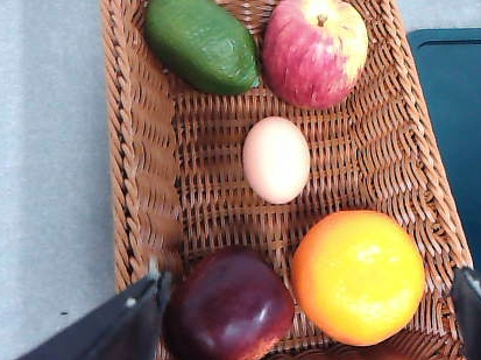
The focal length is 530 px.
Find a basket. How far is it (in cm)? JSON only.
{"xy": [185, 204], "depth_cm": 34.2}
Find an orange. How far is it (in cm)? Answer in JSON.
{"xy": [359, 272], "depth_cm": 28.8}
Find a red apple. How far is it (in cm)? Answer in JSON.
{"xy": [315, 53], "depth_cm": 32.9}
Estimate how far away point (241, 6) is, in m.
0.39
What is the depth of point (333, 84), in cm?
34.5
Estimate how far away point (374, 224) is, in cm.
30.5
